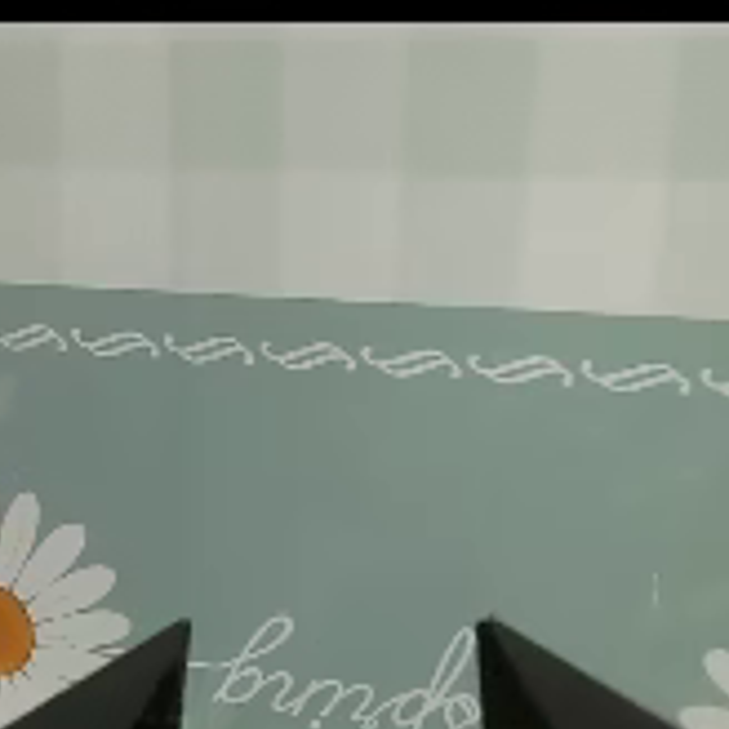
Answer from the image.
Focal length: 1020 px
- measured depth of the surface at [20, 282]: 368 millimeters
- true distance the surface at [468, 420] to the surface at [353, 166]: 90 millimeters
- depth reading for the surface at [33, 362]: 370 millimeters
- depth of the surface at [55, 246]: 363 millimeters
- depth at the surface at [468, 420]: 337 millimeters
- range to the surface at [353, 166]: 336 millimeters
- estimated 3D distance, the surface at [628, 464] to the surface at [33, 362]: 213 millimeters
